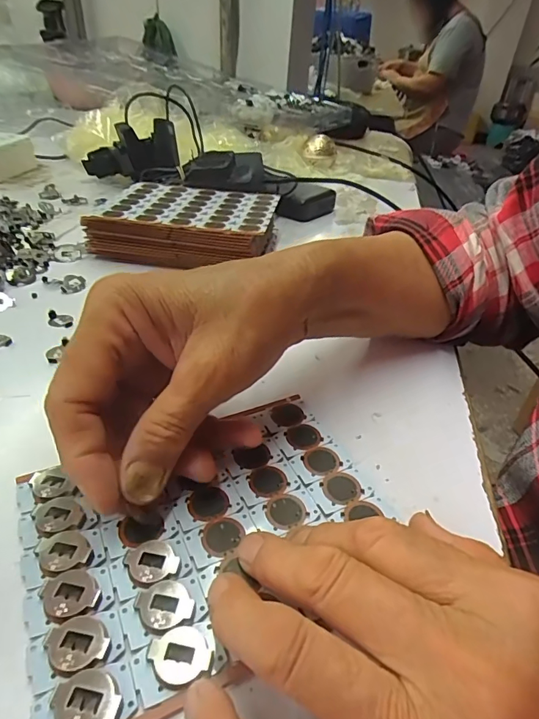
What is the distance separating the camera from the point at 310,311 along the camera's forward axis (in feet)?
0.734

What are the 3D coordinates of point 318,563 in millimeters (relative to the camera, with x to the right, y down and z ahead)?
(15, 63, 139)

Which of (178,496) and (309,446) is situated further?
(309,446)

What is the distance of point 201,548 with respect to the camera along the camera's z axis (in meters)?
0.187

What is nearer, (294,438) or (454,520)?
(454,520)

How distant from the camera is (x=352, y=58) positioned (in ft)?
5.449

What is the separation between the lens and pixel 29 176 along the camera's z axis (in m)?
0.605

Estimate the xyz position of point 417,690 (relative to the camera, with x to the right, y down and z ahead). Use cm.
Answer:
(3.6, 8.0, 10.8)

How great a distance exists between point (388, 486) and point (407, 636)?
0.107 meters

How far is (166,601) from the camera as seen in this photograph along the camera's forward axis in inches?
6.49

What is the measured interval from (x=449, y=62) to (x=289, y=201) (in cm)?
219.0

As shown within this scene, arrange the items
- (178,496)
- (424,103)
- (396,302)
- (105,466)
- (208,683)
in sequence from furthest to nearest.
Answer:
(424,103) → (396,302) → (178,496) → (105,466) → (208,683)

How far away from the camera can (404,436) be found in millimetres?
250

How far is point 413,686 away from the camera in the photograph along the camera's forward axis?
0.109 metres

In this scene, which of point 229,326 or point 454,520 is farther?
point 454,520

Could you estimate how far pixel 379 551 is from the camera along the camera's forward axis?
0.461ft

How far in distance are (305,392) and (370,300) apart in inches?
2.60

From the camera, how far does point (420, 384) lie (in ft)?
0.960

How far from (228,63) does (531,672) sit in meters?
1.256

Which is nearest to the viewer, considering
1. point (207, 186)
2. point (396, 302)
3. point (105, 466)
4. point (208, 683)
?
point (208, 683)

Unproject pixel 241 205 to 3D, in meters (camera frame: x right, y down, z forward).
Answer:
(-0.027, -0.148, 0.431)

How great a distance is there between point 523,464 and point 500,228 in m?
0.155

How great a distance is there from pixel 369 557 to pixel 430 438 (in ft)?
0.410
